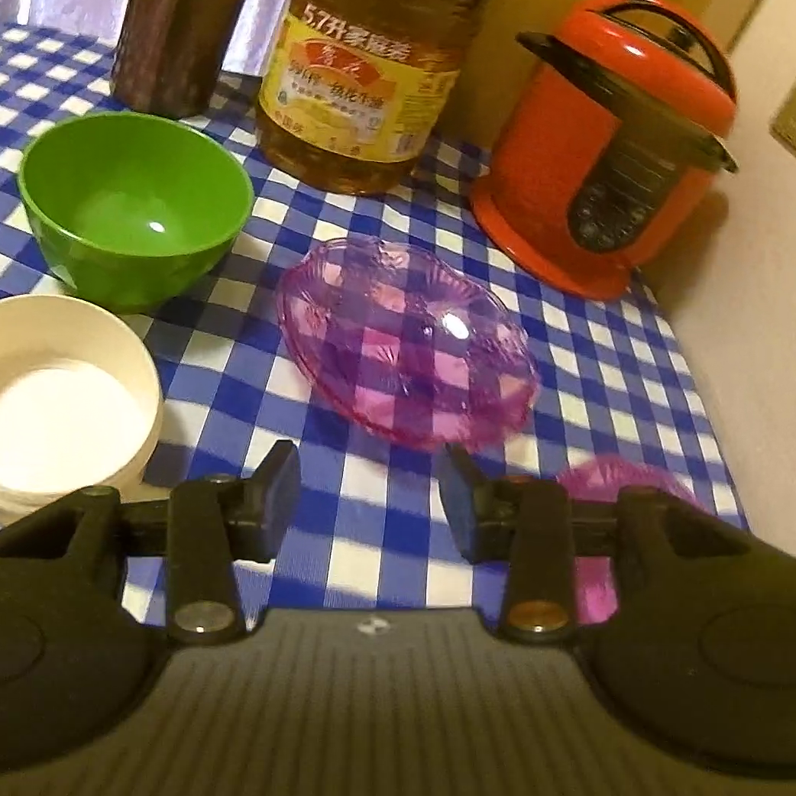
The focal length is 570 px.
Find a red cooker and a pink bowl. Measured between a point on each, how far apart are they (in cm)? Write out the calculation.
Red cooker: at (609, 150), depth ≈ 43.7 cm
Pink bowl: at (406, 343), depth ≈ 41.1 cm
Difference across the image ≈ 23.7 cm
Depth difference = 43.7 - 41.1 = 2.6 cm
Straight-line distance = √(difference across the image² + depth difference²) = √(23.7² + 2.6²) = 23.8 cm
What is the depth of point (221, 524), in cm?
8.4
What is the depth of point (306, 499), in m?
0.29
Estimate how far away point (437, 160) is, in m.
0.64
